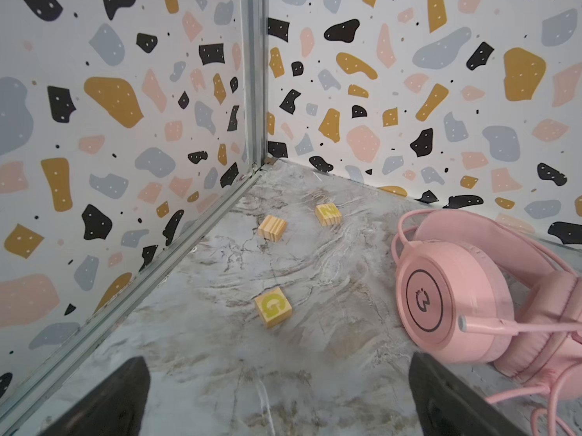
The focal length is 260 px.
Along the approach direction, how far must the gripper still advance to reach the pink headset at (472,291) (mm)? The along-axis distance from the fingertips to the pink headset at (472,291) works out to 98 millimetres.
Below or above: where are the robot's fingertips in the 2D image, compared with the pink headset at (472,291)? In the 2D image, the robot's fingertips are below the pink headset at (472,291).
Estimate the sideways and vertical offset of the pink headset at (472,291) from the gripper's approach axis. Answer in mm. The in-plane displacement from the gripper axis to the pink headset at (472,291) amounts to 151 millimetres to the right and 49 millimetres down.
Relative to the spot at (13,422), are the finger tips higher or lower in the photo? In the photo, the finger tips appear higher than the spot at (13,422).
